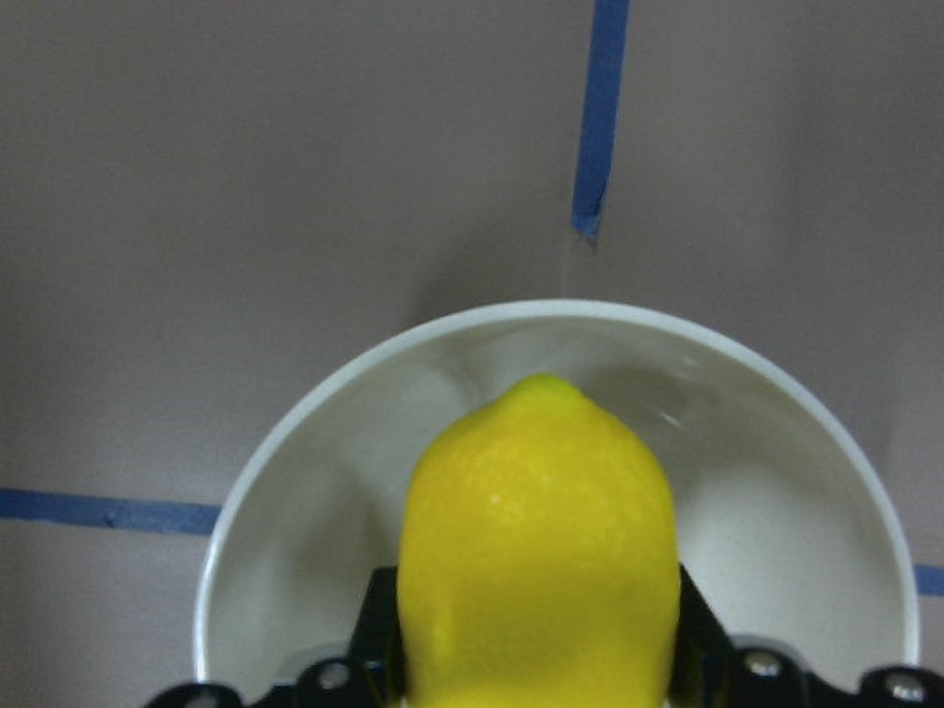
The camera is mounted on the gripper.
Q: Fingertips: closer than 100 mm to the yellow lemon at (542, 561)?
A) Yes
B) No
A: A) Yes
